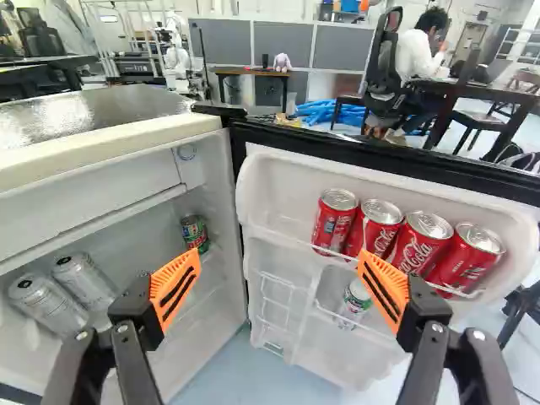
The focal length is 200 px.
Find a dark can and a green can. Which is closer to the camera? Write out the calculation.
Dark can: pixel (477, 248), depth ≈ 22.8 cm
Green can: pixel (194, 227), depth ≈ 52.7 cm
Compare the depths: 22.8 < 52.7
Answer: dark can
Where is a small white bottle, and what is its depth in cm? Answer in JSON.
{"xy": [357, 303], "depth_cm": 37.2}
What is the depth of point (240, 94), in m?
3.189
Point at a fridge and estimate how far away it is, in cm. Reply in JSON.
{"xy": [105, 191], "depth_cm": 32.2}
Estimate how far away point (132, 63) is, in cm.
469.2
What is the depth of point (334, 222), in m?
0.284
